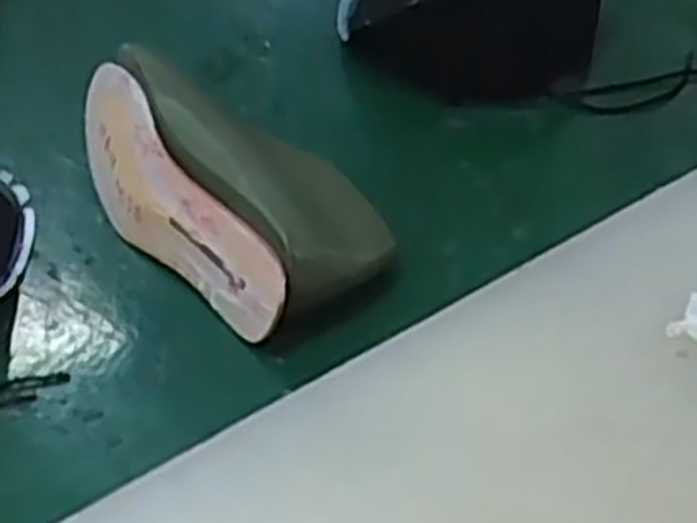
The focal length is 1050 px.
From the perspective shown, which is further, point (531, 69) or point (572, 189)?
point (531, 69)

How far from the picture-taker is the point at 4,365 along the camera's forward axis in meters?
0.57

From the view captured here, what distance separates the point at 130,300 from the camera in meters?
0.61

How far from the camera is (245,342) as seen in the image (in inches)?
22.96

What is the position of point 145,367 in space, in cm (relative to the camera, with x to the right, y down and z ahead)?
(-11.3, 5.9, 57.8)

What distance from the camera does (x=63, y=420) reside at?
55.3cm

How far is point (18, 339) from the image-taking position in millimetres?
598

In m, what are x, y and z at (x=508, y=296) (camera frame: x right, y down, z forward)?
(0.081, 0.018, 0.534)

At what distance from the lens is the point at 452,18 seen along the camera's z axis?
2.407 ft

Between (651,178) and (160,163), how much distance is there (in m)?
0.33

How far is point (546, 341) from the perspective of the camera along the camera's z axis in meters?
0.52

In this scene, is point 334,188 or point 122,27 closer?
point 334,188

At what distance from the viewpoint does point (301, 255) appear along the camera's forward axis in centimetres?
56.3

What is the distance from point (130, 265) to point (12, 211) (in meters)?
0.10

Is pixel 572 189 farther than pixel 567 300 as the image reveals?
Yes

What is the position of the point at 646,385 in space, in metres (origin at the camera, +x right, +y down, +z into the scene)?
(0.139, 0.058, 0.497)

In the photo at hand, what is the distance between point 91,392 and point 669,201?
33.2 centimetres

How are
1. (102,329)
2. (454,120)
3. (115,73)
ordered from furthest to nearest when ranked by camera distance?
(454,120)
(115,73)
(102,329)

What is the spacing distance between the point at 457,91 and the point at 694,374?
0.34m

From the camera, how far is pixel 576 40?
2.700ft

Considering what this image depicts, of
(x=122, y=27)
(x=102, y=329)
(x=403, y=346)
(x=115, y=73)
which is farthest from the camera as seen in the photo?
(x=122, y=27)

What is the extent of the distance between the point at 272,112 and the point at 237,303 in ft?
0.69

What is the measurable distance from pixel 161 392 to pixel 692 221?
0.989 feet
